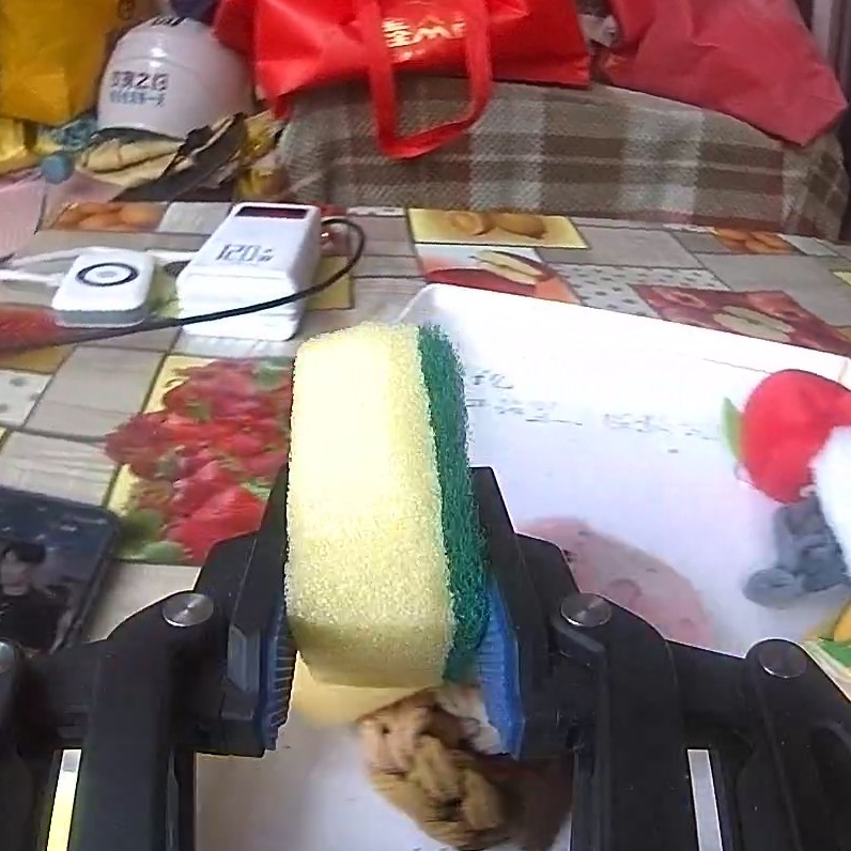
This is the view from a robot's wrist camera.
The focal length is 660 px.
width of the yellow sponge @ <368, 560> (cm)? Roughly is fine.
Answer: 2
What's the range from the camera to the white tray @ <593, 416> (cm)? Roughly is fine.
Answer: 31
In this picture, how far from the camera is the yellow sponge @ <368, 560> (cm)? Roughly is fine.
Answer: 9
